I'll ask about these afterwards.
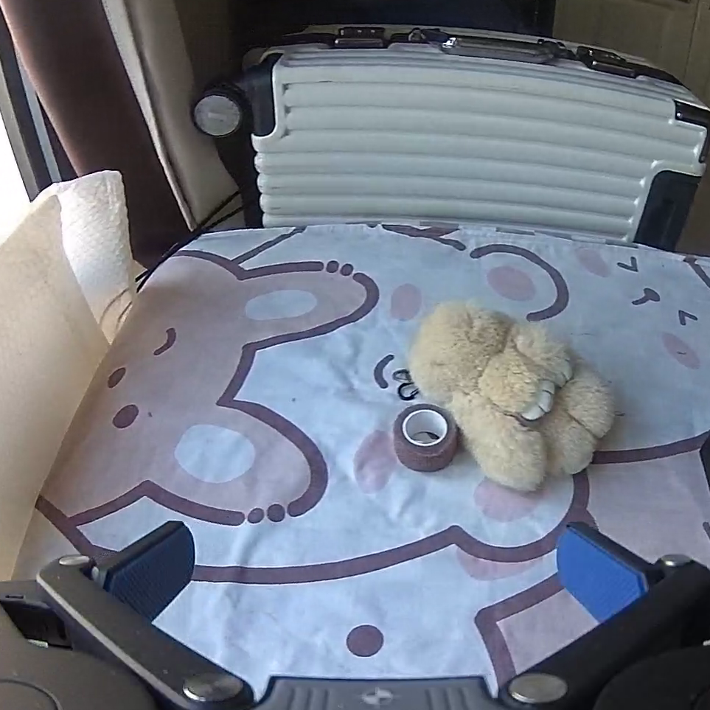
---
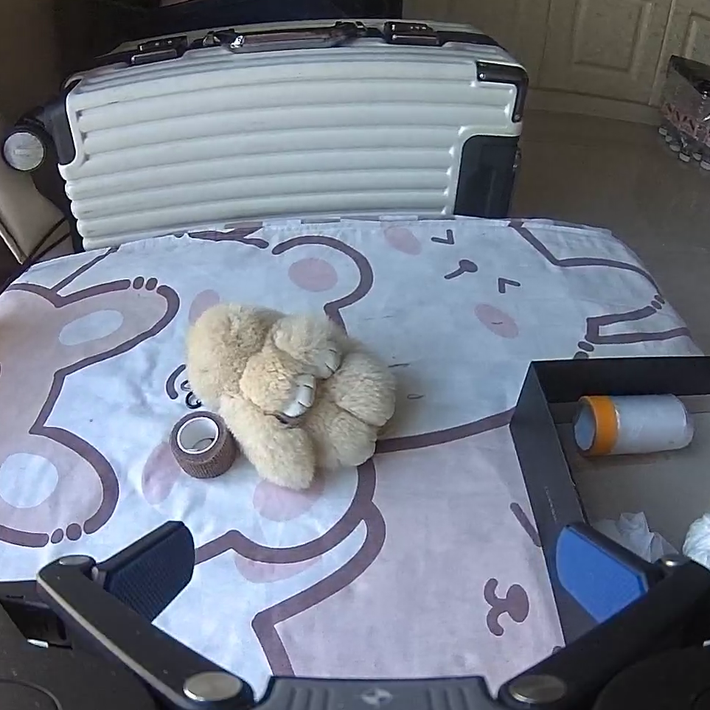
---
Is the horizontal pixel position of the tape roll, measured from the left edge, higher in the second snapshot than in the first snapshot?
no
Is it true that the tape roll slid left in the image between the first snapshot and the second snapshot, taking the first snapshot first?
yes
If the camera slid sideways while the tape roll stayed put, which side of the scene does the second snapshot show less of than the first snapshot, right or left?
left
